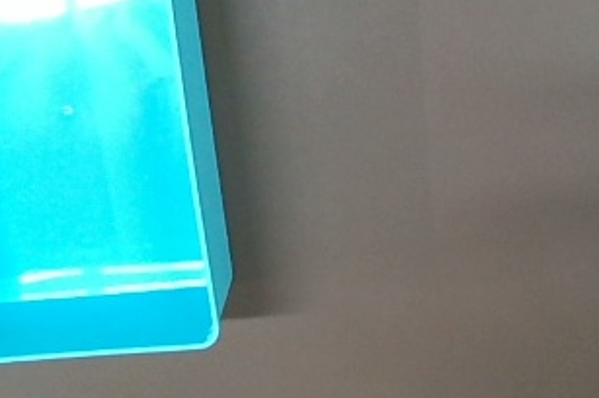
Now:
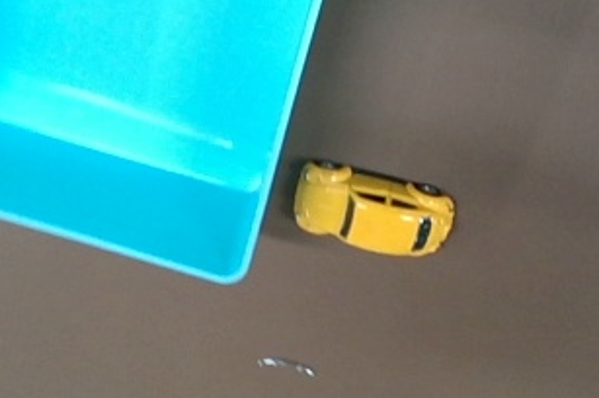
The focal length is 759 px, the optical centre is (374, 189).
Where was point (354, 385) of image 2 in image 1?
out of view
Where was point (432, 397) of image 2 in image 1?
out of view
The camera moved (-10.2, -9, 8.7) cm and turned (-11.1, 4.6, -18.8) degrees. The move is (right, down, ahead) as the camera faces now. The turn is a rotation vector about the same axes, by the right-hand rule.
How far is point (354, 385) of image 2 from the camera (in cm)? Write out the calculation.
In image 1: out of view, so can't triangulate
Depth ≈ 58.2 cm
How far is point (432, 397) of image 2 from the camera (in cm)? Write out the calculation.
In image 1: out of view, so can't triangulate
Depth ≈ 58.3 cm
